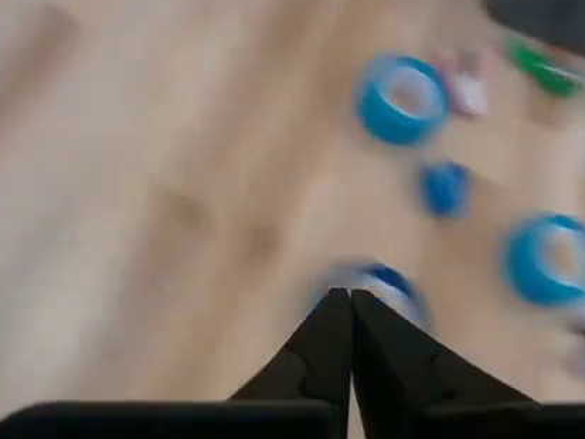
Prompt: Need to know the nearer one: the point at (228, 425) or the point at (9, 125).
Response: The point at (228, 425)

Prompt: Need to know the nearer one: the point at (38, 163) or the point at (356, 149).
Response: The point at (38, 163)

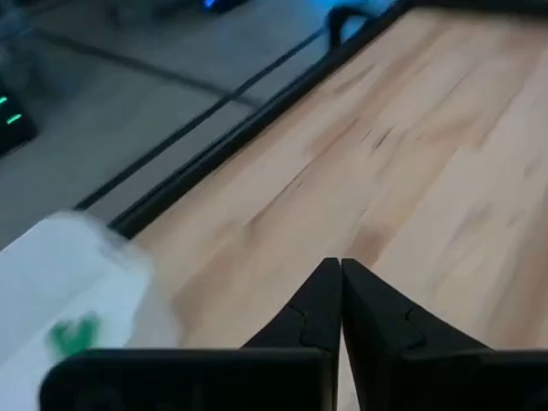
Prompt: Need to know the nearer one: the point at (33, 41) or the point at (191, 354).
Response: The point at (191, 354)

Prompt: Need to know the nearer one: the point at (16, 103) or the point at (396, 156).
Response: The point at (396, 156)

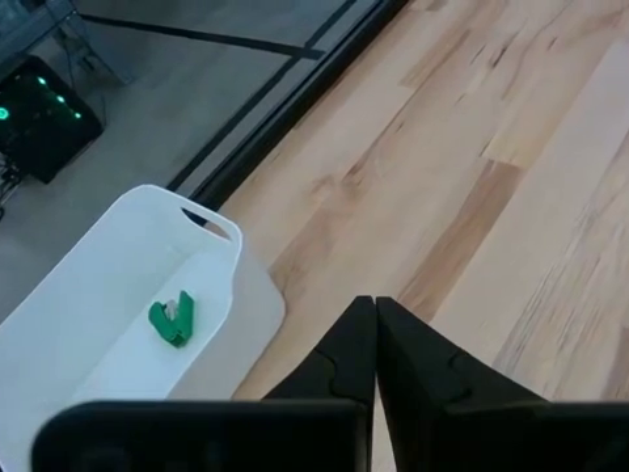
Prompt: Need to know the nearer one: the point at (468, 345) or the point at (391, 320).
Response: The point at (391, 320)

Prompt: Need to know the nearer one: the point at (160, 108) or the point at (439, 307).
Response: The point at (439, 307)

